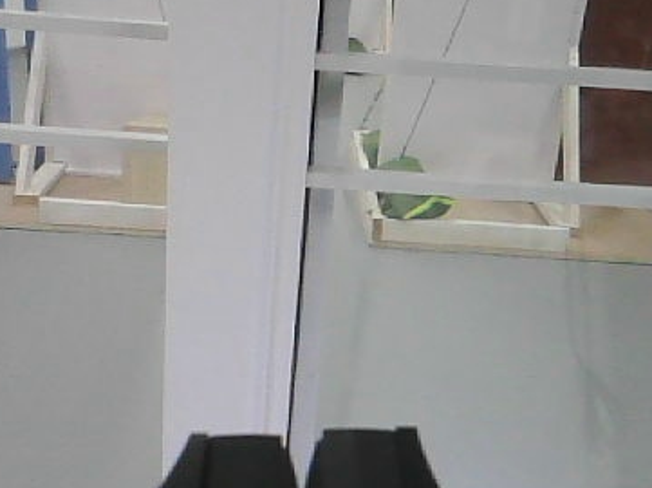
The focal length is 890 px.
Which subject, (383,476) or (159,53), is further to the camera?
(159,53)

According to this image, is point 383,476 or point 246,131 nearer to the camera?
point 383,476

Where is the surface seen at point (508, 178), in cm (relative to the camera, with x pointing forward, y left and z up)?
(50.8, -10.2, 3.7)

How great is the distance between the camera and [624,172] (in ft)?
1.629

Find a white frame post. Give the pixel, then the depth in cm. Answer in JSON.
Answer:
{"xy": [228, 179], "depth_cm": 48.8}

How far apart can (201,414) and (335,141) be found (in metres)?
0.185

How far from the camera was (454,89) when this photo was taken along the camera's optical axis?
485mm

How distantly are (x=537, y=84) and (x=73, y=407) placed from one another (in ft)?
1.354

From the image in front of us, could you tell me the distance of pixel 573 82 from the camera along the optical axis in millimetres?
479

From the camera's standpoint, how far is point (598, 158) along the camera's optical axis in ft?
1.623

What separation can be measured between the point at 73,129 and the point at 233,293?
0.483 ft

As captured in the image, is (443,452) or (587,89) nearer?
(587,89)

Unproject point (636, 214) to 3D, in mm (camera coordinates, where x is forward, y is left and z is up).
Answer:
(509, -173, 16)

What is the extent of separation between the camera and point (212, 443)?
4.35 inches

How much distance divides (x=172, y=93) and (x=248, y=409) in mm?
194

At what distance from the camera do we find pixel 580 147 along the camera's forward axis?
496 millimetres

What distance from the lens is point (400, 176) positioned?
1.645ft

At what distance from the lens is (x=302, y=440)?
1.862 feet
